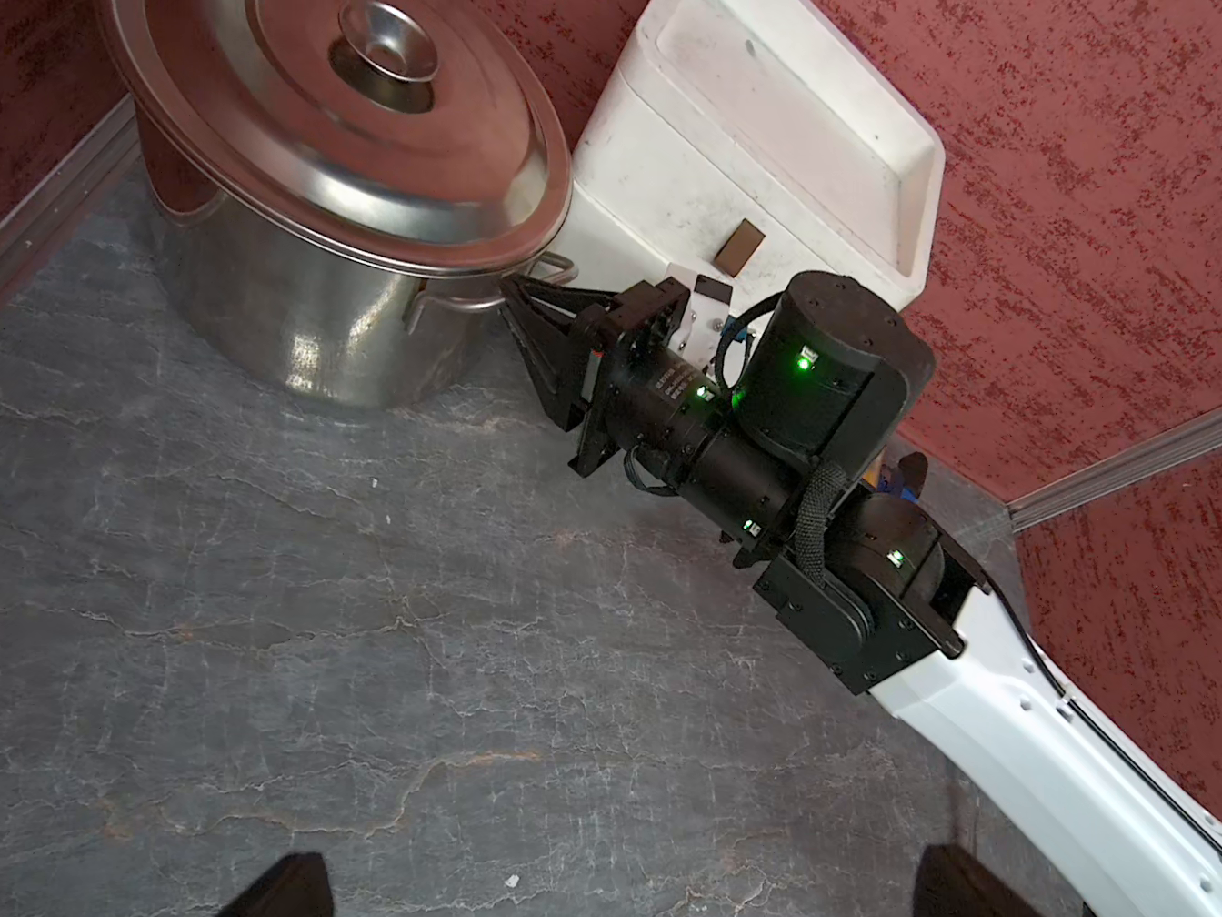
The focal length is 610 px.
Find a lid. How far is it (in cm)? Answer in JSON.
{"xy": [359, 108], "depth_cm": 34.2}
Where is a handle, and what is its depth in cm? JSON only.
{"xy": [468, 305], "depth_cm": 39.4}
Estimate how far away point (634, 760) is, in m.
0.484
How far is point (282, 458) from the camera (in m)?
0.430
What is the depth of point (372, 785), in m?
0.387
